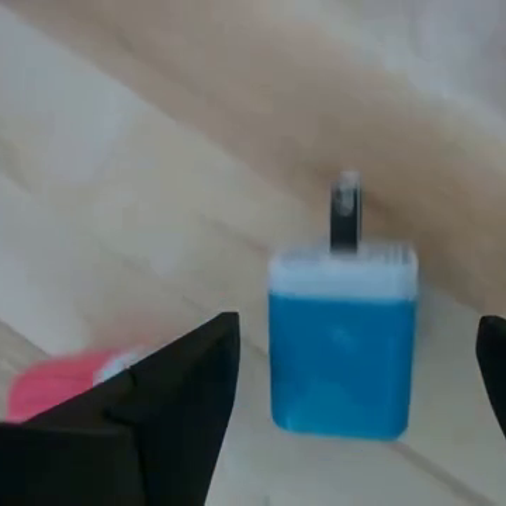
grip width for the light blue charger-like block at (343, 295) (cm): 3
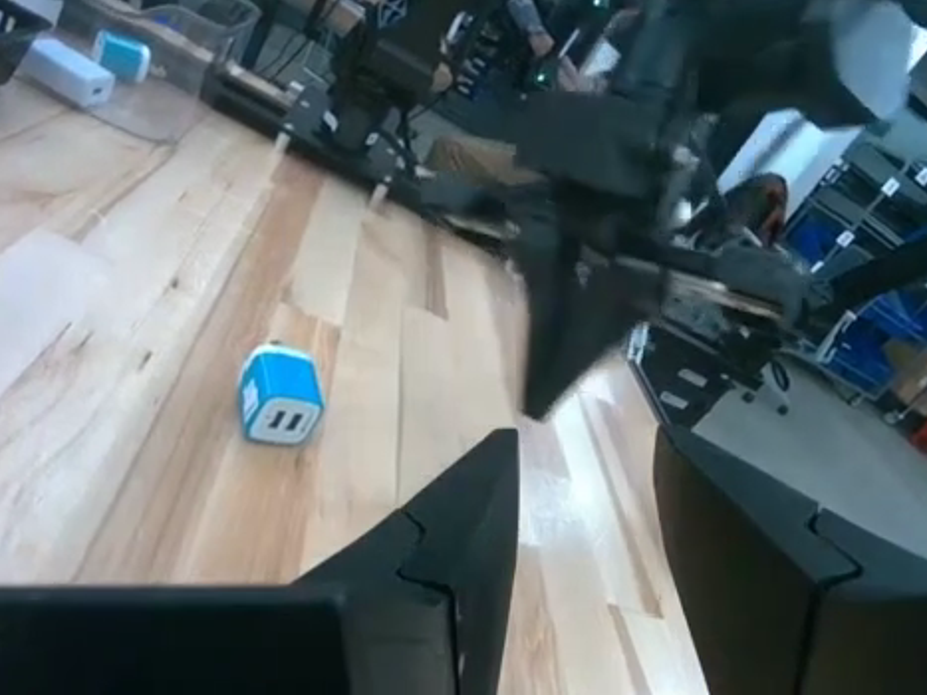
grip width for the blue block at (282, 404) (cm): 4
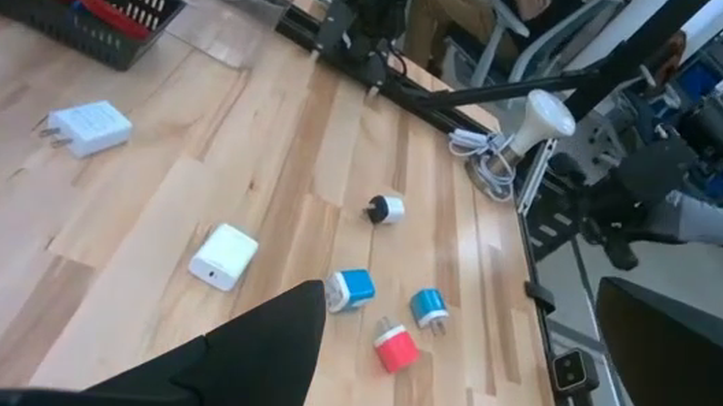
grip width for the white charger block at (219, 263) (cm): 4
